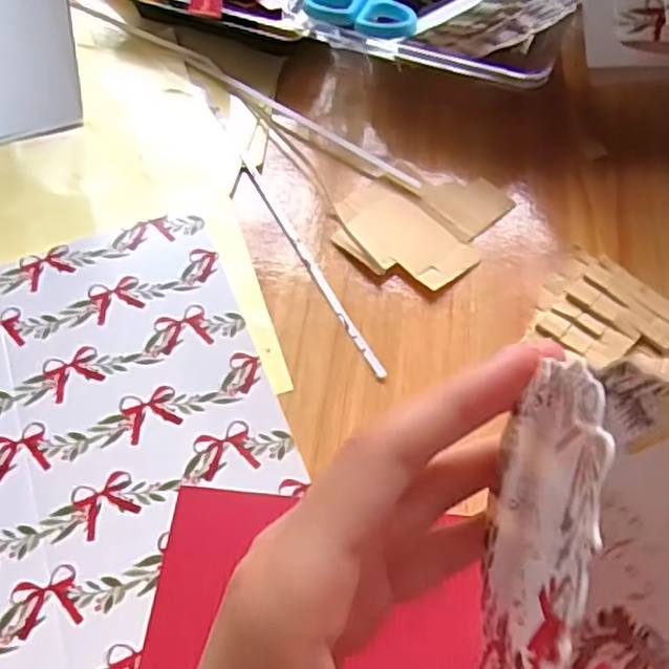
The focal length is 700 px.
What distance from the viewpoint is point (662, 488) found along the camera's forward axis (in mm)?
138

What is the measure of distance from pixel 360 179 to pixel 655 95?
14.6 cm

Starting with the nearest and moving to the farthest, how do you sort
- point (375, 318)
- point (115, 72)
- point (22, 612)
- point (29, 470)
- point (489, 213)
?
point (22, 612)
point (29, 470)
point (375, 318)
point (489, 213)
point (115, 72)

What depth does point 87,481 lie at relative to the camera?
0.761ft

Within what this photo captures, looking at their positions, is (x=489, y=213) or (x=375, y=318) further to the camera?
(x=489, y=213)

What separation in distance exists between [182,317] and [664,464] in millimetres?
181

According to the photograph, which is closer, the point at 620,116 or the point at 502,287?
the point at 502,287

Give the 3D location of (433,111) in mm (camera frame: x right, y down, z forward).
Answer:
(47, -105, 329)

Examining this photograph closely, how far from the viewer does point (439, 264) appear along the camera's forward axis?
10.97 inches

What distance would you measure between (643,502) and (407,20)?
240 mm

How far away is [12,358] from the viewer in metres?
0.256

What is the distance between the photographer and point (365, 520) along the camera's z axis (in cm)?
13.4

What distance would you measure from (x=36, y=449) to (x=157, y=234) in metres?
0.098

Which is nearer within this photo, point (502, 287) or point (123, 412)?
point (123, 412)

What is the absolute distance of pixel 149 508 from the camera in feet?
0.746

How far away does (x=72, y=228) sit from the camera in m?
0.289

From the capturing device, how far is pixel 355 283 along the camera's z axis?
276mm

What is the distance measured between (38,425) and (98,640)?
0.077 m

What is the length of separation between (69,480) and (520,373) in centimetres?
16.0

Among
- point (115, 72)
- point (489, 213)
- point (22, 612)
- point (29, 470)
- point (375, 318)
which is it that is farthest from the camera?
point (115, 72)

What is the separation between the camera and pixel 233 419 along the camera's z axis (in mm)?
244

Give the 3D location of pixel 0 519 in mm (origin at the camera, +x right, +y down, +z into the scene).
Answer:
(-108, 60, 226)

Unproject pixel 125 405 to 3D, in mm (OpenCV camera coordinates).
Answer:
(-74, 25, 247)
